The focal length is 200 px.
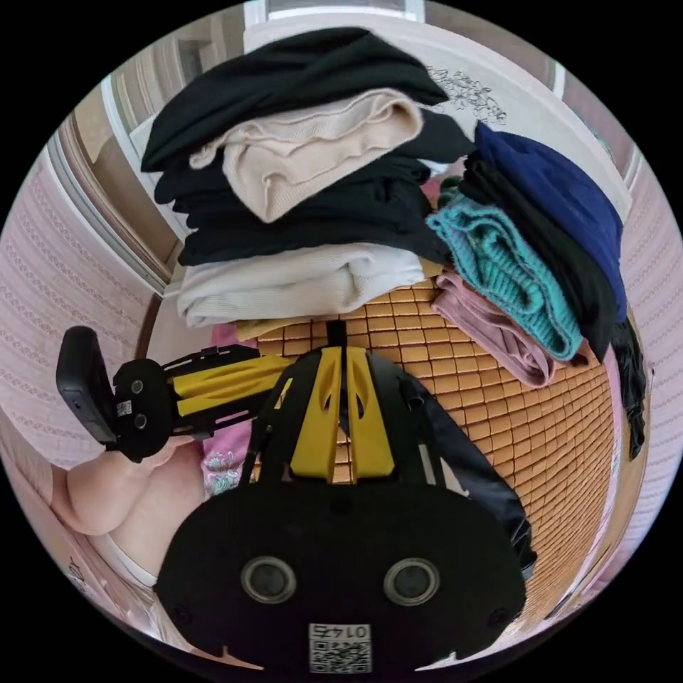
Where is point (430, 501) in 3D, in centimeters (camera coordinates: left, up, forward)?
(-2.6, -4.2, 4.3)

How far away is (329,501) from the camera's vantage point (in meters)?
0.04

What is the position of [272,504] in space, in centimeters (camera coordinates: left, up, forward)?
(1.8, -4.3, 4.3)

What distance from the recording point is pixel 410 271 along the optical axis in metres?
0.22

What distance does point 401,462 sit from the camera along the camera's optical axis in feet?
0.20

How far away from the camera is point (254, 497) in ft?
0.15

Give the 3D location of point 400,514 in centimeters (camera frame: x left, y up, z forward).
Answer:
(-1.6, -4.4, 4.1)

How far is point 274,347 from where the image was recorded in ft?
0.88

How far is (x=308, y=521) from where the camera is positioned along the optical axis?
4.0 centimetres

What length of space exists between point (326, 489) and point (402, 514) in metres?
0.02

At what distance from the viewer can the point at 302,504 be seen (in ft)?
0.14

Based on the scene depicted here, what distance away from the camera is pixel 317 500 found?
1.77 inches

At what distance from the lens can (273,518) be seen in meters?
0.04
